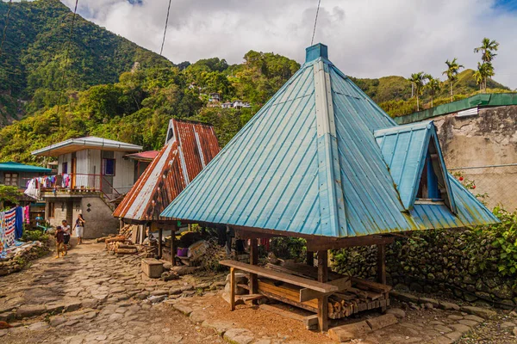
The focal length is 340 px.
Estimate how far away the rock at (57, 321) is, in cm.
822.7
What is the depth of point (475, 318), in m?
7.523
